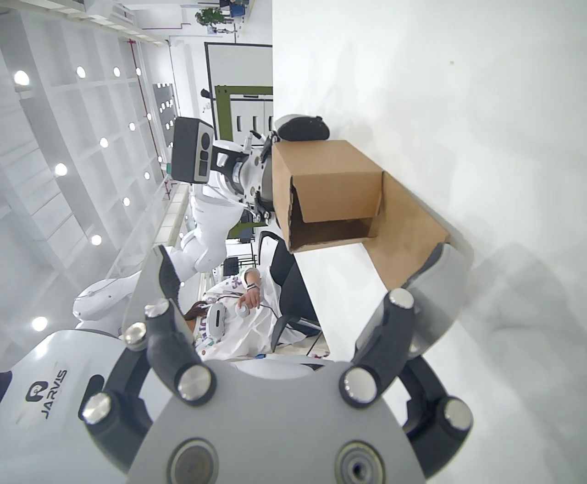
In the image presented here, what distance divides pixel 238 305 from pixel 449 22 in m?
1.06

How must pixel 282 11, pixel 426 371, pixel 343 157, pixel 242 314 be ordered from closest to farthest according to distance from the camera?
pixel 426 371 → pixel 343 157 → pixel 282 11 → pixel 242 314

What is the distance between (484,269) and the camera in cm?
10.5

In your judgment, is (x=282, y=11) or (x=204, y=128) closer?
(x=204, y=128)

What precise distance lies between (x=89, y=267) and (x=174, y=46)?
5.64 metres

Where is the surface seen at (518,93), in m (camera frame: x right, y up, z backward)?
(0.095, 0.056, -0.080)

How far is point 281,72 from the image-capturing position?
469mm

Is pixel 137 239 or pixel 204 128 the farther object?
pixel 137 239

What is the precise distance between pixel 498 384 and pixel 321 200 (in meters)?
0.15

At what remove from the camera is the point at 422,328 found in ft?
0.23

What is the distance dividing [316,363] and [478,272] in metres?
0.58

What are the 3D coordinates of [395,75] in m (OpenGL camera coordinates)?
(0.076, 0.110, -0.151)

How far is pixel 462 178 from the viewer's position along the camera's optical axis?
0.368ft

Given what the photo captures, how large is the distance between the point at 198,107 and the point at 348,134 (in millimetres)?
7141

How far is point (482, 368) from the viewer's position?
0.11 meters

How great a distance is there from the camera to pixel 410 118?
5.63 inches

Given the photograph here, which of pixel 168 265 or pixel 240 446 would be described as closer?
pixel 240 446

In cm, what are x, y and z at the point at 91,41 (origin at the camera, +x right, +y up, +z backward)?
(-429.2, 405.4, -418.7)

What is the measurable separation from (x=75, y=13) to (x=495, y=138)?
251.15 inches

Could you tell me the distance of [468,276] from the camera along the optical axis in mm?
115

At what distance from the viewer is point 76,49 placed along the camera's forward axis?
12.717ft

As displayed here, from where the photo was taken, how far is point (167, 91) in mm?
5909

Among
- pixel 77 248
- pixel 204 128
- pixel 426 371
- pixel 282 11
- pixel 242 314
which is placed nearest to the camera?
pixel 426 371
